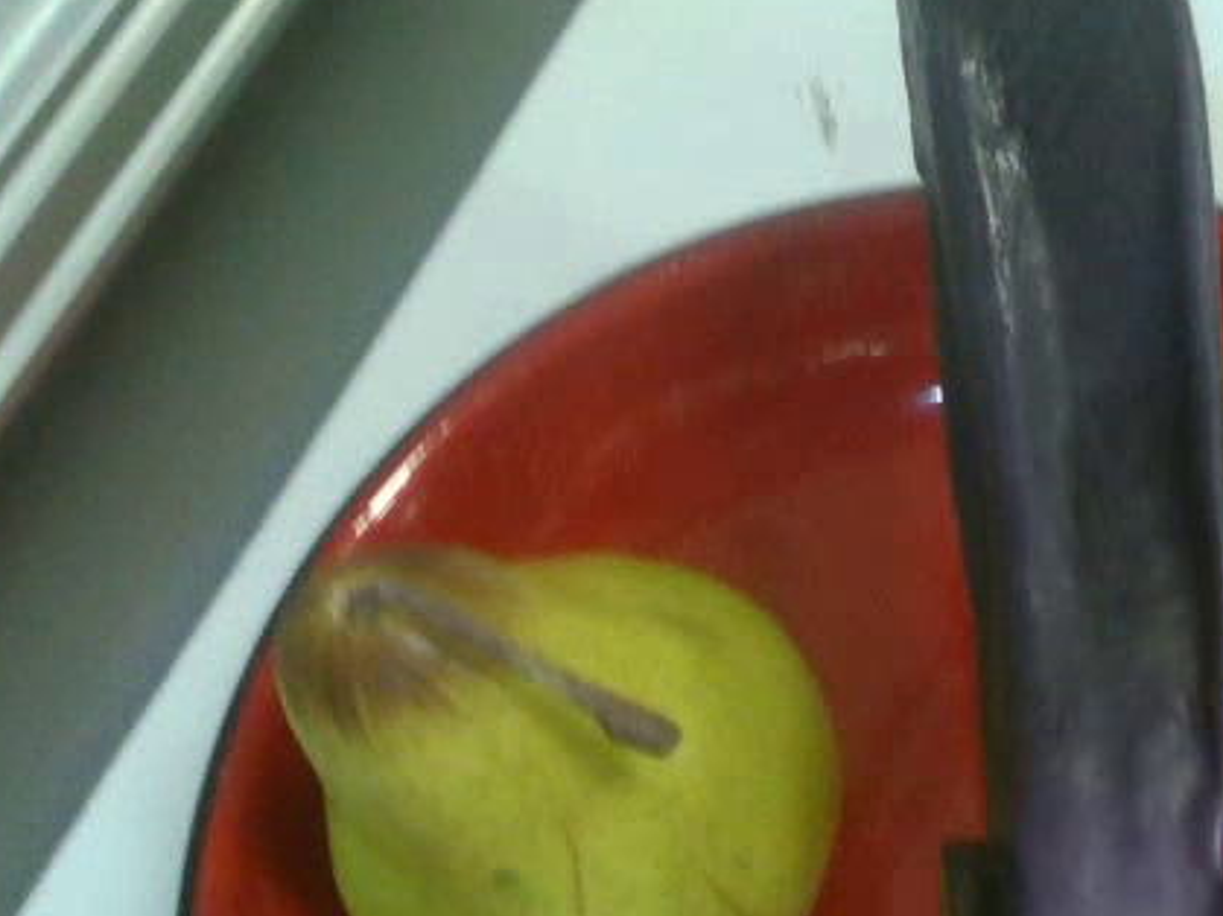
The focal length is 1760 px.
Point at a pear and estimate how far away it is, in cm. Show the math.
Pixel: (576, 754)
Edge pixels: (323, 787), (836, 815)
Apparent size = √((836 - 323)² + (815 - 787)²) = 514 px
Actual size ≈ 7.1 cm
Depth = focal length × actual size / apparent size = 1760 × 7.1 / 514 = 24.3 cm
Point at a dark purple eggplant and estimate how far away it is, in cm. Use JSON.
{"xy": [1049, 45], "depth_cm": 17.3}
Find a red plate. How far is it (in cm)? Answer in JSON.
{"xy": [725, 415], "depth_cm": 32.1}
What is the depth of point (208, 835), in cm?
27.2
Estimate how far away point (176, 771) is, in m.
0.31
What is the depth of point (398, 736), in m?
0.23
